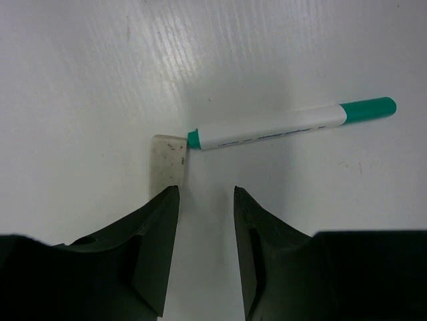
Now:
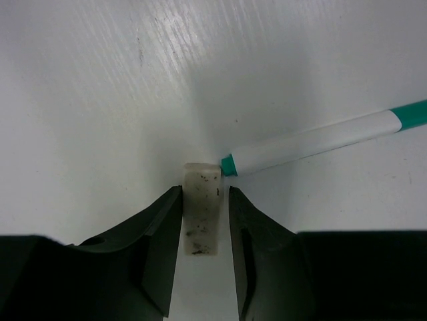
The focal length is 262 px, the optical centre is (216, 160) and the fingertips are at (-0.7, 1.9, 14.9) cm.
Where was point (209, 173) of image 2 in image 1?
[176, 142]
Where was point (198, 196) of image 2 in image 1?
[164, 165]
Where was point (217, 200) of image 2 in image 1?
[182, 169]
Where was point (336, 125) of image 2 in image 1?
[293, 112]
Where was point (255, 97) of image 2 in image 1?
[226, 80]
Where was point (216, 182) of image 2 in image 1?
[182, 152]
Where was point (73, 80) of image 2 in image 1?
[64, 47]
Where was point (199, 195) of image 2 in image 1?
[165, 163]
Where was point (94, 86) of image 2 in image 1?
[83, 55]
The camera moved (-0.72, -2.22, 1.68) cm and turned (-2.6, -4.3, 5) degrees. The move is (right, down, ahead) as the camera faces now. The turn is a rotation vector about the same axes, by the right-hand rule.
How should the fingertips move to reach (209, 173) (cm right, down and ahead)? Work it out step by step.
Match in image 1: (176, 142)
Lens distortion: small
With the camera's turn undone = (176, 142) rotated by (2.6, 4.3, -5) degrees = (194, 133)
Disparity in y = 133 - 173 = -40 px
Pixels from centre = 133 - 160 = -27 px
Depth = (focal length * move down - pixels from centre * move ahead) / disparity = (262 * (-2.22) - (-27) * 1.68) / (-40) = (-581.64 - (-45.36)) / (-40) = -536.28 / (-40) = 13.4 cm
Right of the camera = (x - centre x) * depth / focal length = (209 - 216) * 13.4 / 262 = -0.4 cm
Down from the camera = (y - centre y) * depth / focal length = (173 - 160) * 13.4 / 262 = 0.7 cm
Offset = (right, down, depth) - fingertips = (-0.4, 0.7, 13.4) - (-0.7, 1.9, 14.9) = (0.3, -1.2, -1.5) cm
Between the fingers? no
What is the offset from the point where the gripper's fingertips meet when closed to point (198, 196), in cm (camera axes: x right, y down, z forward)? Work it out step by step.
Match in image 1: (164, 165)
Lens distortion: small
With the camera's turn undone = (164, 165) rotated by (2.6, 4.3, -5) degrees = (184, 157)
Disparity in y = 157 - 196 = -39 px
Pixels from centre = 157 - 160 = -3 px
Depth = (focal length * move down - pixels from centre * move ahead) / disparity = (262 * (-2.22) - (-3) * 1.68) / (-39) = (-581.64 - (-5.04)) / (-39) = -576.6 / (-39) = 14.8 cm
Right of the camera = (x - centre x) * depth / focal length = (198 - 216) * 14.8 / 262 = -1.0 cm
Down from the camera = (y - centre y) * depth / focal length = (196 - 160) * 14.8 / 262 = 2.0 cm
Offset = (right, down, depth) - fingertips = (-1.0, 2.0, 14.8) - (-0.7, 1.9, 14.9) = (-0.3, 0.1, -0.1) cm
Between the fingers? yes
